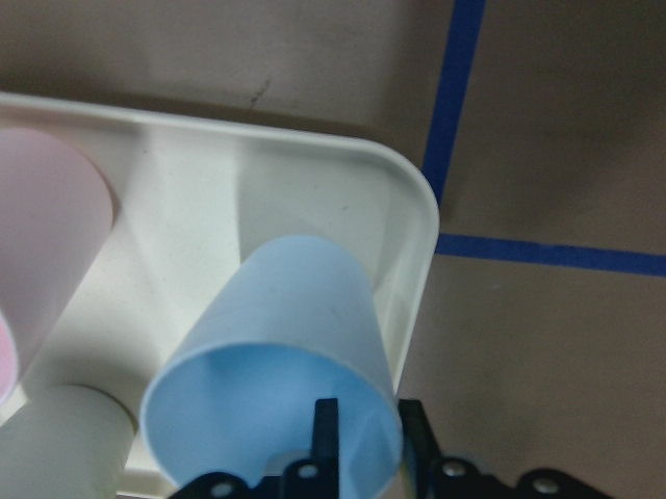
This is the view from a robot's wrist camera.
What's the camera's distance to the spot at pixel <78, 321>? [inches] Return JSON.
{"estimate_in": 9.1}

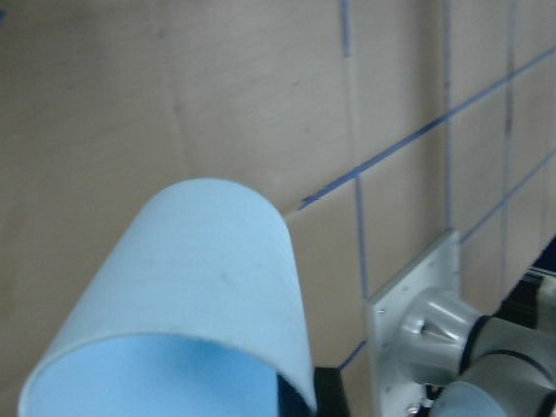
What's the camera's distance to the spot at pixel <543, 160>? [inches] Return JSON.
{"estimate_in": 47.2}

